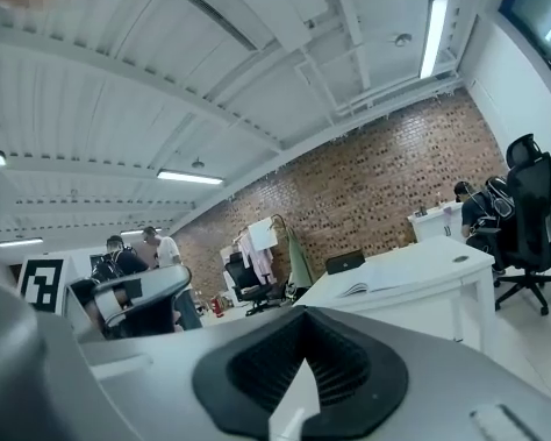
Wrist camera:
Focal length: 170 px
point [270, 206] distance from lens = 3.47 metres
depth reading for point [456, 274] = 0.37 metres
estimated depth of the book at [371, 286] = 0.58 metres
which nearer point [377, 184] vs point [302, 149] = point [377, 184]
point [303, 263] or point [350, 305] farther away = point [303, 263]
distance from the book at [371, 286] to point [302, 149] = 2.88 metres
